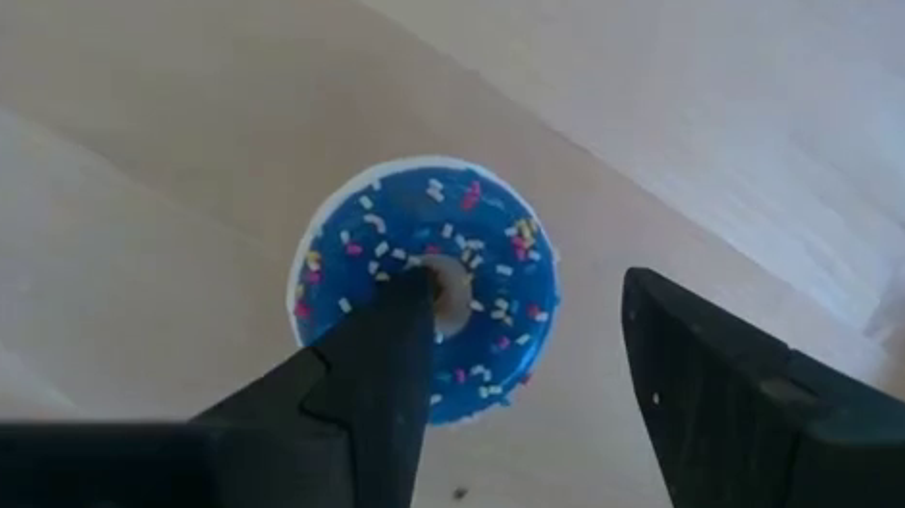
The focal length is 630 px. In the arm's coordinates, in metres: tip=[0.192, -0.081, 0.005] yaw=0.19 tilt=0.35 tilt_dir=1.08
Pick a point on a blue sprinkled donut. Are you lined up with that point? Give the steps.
Blue sprinkled donut: at (426, 206)
Where the gripper would land: (538, 302)
Error right in the image: about -0.020 m
Error up in the image: about 0.017 m
Image right, in the arm's axes = (cos(yaw), sin(yaw)) = (cos(0.19), sin(0.19)) = (0.982, 0.189)
Image up, in the arm's axes = (-sin(yaw), cos(yaw)) = (-0.189, 0.982)
Move = error right * image right + error up * image up = -0.020 * (0.982, 0.189) + 0.017 * (-0.189, 0.982) = (-0.023, 0.013) m
Goal = tip + move = (0.192, -0.081) + (-0.023, 0.013) = (0.169, -0.068) m
Length of the move = sqrt((-0.023)^2 + 0.013^2) = 0.026 m
Lined up (within 0.02 m)? 0.026 >= 0.02, so no
